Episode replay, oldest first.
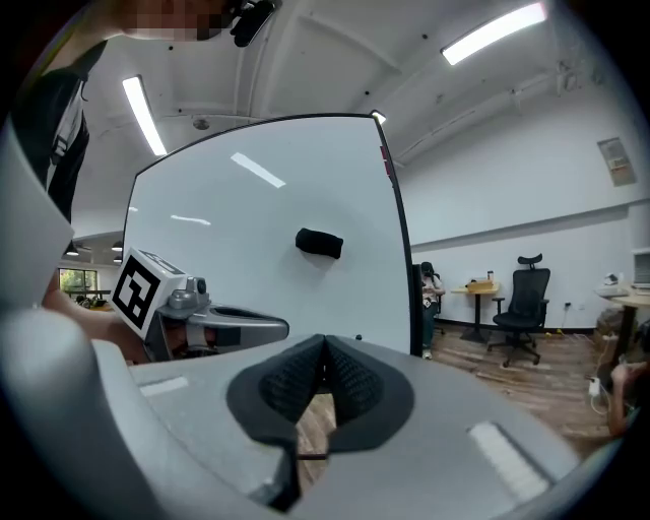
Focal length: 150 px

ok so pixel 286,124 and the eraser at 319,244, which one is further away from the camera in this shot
Pixel 286,124
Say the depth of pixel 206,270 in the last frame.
Approx. 15.5 inches
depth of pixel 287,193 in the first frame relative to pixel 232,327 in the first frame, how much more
Approx. 11.6 inches
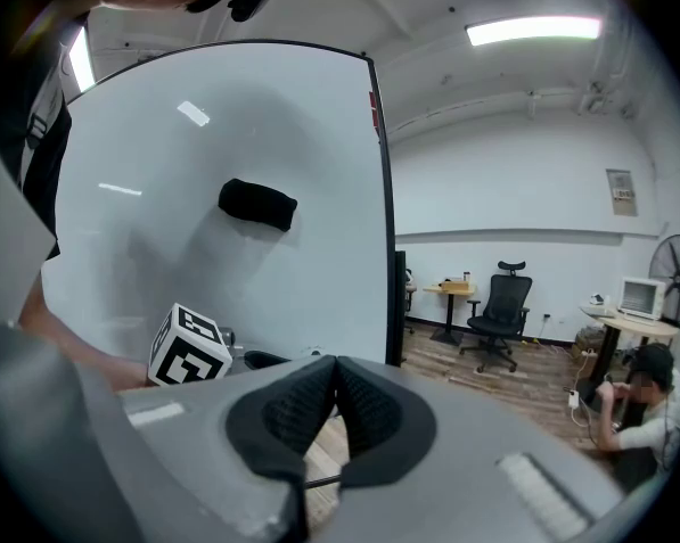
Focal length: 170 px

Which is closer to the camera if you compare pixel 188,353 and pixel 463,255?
Pixel 188,353
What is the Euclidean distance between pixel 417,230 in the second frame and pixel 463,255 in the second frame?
Approx. 29.9 inches
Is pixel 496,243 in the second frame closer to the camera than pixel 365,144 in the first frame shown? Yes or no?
No
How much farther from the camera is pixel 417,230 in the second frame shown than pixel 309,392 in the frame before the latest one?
93.6 inches
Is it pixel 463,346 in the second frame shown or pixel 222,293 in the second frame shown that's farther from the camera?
Pixel 463,346 in the second frame shown
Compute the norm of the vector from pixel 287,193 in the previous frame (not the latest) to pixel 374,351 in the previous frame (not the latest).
Approx. 17.5 inches
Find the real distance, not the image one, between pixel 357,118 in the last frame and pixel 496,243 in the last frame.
Approx. 94.1 inches
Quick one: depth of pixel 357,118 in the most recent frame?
Approx. 11.9 inches
